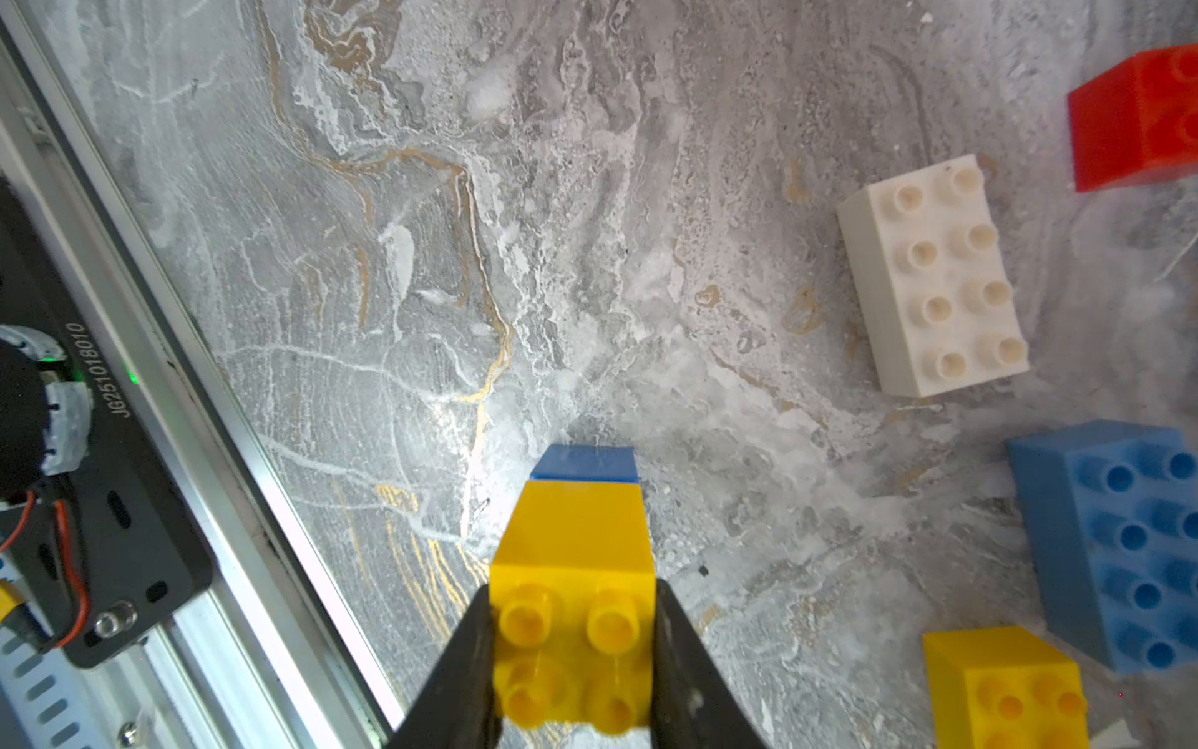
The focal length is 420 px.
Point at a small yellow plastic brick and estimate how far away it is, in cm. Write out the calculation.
Pixel: (571, 568)
Endpoints: (491, 604), (654, 610)
Span in the image = √((654 - 491)² + (610 - 604)²) = 163 px
True span ≈ 3.1 cm
Depth = focal length × true span / span in the image = 420 × 3.1 / 163 = 8.0 cm
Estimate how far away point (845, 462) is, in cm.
15.1
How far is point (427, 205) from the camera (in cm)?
16.4
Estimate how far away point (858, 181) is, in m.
0.149
